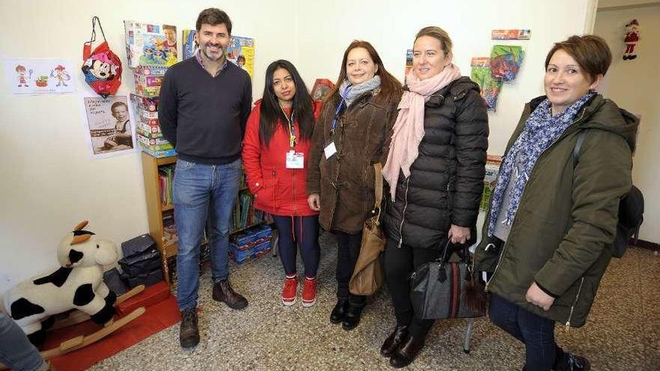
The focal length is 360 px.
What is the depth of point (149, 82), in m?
1.996
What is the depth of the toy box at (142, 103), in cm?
203.7
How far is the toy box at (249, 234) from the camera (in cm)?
271.1
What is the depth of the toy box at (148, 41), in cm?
204.5
